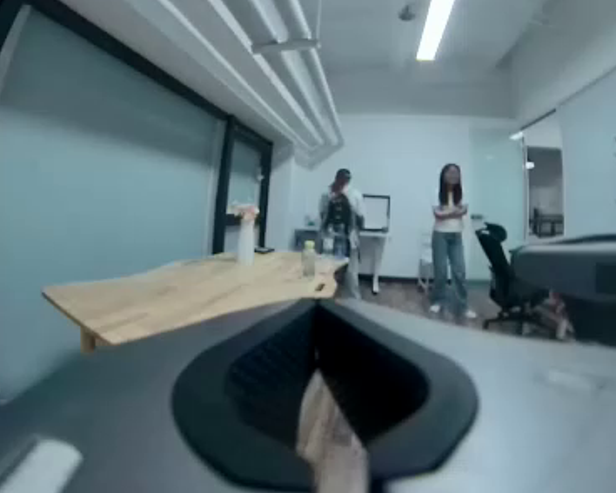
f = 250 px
<question>Give the pixel coordinates of a pale wooden bench.</question>
<answer>[189, 293]</answer>
